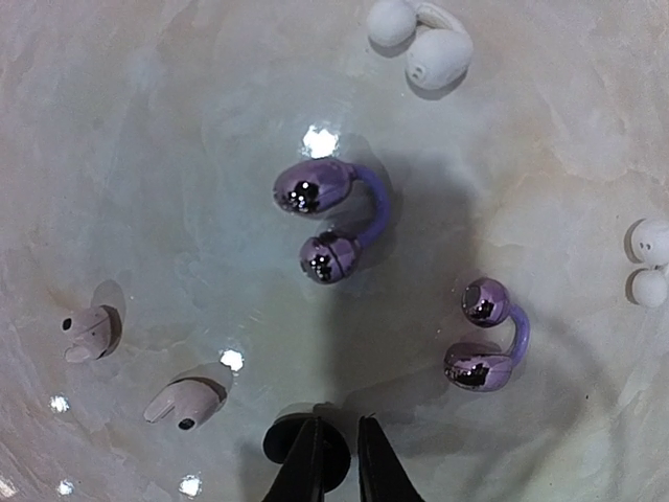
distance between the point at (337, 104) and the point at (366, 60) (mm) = 14
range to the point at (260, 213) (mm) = 91
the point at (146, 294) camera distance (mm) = 98
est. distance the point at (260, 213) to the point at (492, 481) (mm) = 120
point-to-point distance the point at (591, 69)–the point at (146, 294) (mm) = 151
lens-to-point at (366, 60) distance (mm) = 83
